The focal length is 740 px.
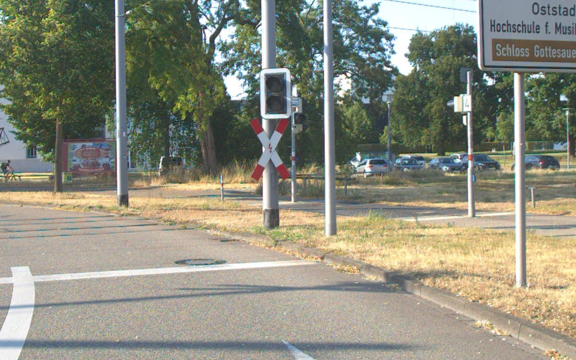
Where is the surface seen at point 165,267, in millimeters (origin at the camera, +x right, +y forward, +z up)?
(-1770, 10680, -1199)

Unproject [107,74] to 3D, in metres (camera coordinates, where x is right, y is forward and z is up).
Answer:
(-6.98, 28.26, 3.91)

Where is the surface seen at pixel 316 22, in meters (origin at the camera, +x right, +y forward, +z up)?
(1.69, 44.05, 8.96)

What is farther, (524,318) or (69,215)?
(69,215)

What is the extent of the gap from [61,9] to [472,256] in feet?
62.9

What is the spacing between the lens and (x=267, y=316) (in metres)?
7.29

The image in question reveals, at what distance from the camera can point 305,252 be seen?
1176 centimetres

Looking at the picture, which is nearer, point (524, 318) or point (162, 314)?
point (524, 318)

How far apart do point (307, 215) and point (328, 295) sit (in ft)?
39.3

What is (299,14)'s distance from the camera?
41.1 metres

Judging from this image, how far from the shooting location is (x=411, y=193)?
94.1 feet

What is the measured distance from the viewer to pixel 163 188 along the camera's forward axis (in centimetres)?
3435

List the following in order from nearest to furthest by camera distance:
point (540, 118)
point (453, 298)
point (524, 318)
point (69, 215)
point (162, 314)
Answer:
1. point (524, 318)
2. point (162, 314)
3. point (453, 298)
4. point (69, 215)
5. point (540, 118)

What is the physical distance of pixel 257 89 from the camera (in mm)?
41932

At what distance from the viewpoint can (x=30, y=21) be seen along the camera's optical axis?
88.4 ft

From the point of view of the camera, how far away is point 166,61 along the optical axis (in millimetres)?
31072

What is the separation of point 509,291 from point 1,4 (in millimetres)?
23802

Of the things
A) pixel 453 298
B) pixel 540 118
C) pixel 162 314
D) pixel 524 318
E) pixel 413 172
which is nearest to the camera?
pixel 524 318

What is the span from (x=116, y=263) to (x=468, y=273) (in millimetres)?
5116

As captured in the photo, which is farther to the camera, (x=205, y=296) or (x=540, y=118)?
(x=540, y=118)

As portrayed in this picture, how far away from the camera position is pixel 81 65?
27.5 metres

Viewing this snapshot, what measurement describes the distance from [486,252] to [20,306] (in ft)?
22.0

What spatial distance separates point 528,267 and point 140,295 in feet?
16.2
